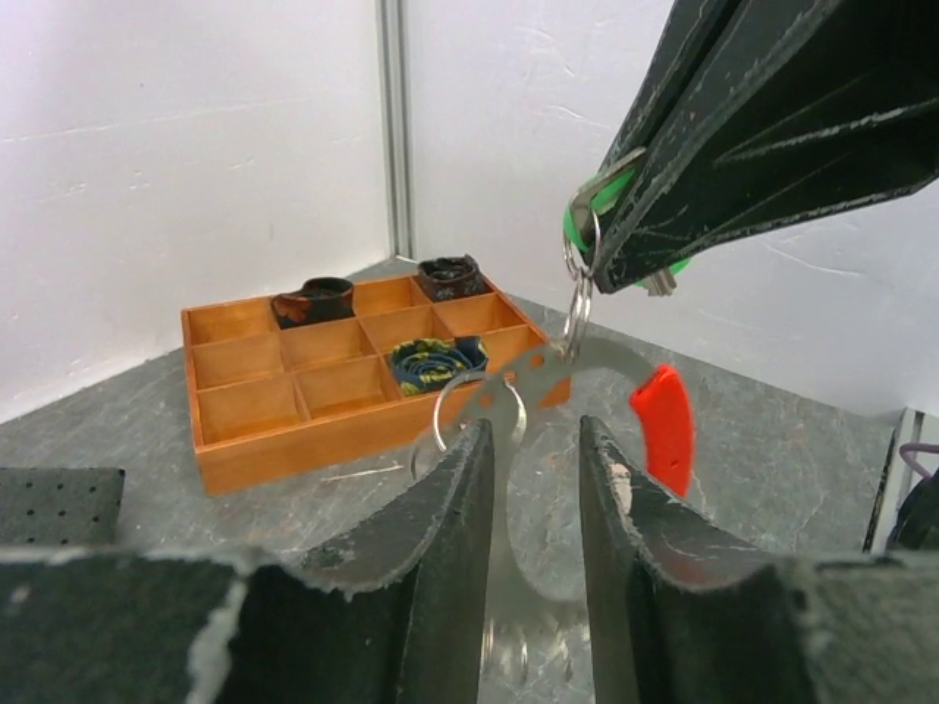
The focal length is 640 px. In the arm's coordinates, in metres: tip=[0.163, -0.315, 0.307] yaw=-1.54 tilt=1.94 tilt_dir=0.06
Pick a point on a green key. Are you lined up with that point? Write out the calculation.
Green key: pixel (583, 211)
Going straight down, the gripper lands: below the picture
Gap right in the picture ≈ 0.008 m
Gap up in the picture ≈ 0.019 m
Picture right, in the arm's axes = (cos(yaw), sin(yaw)) = (cos(-1.54), sin(-1.54)) = (0.031, -1.000)
Picture up, in the arm's axes = (-sin(yaw), cos(yaw)) = (1.000, 0.031)
Move = gap right * picture right + gap up * picture up = 0.008 * (0.031, -1.000) + 0.019 * (1.000, 0.031) = (0.019, -0.007) m
Target = tip + move = (0.163, -0.315) + (0.019, -0.007) = (0.182, -0.322) m
Length of the move = sqrt(0.019^2 + (-0.007)^2) = 0.02025 m
Lined up (within 0.02 m)? 0.02025 >= 0.02, so no
